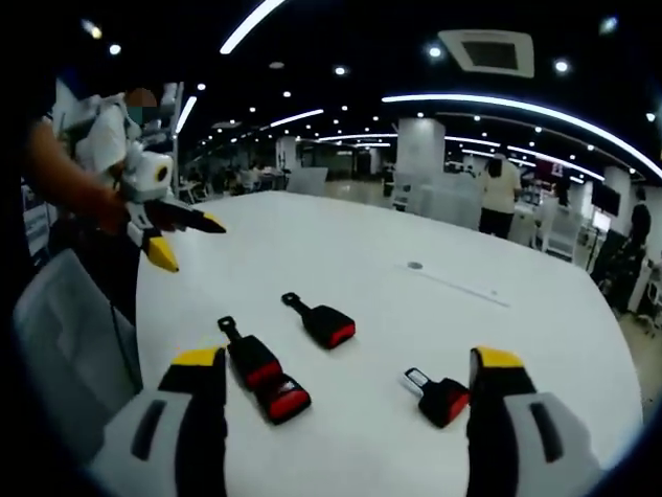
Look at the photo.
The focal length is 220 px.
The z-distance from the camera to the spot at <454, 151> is 209.7 in.
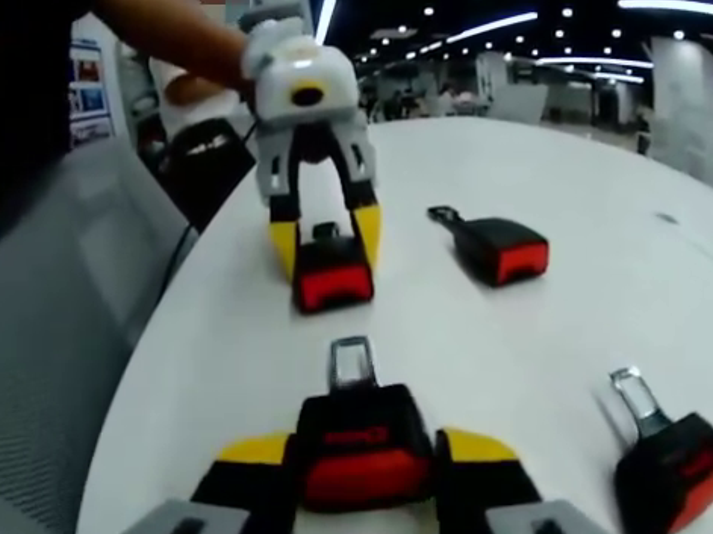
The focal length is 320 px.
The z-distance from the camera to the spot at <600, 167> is 19.8 in.
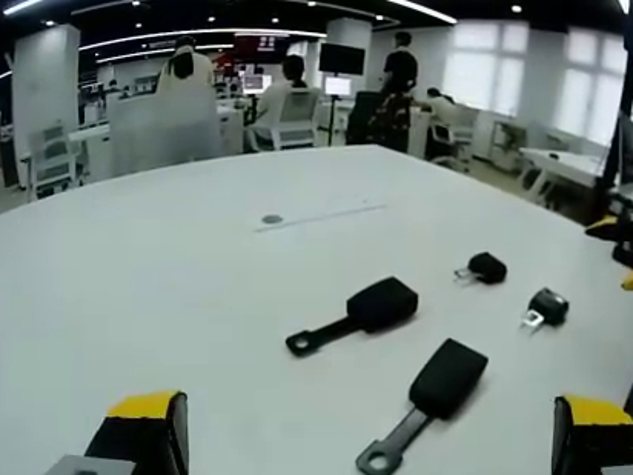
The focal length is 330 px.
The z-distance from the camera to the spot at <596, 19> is 85.0 in.
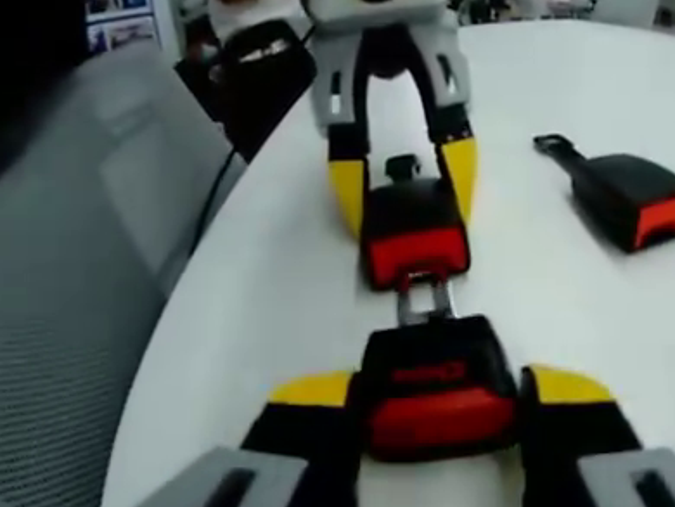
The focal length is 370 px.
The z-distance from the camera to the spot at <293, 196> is 11.6 in.
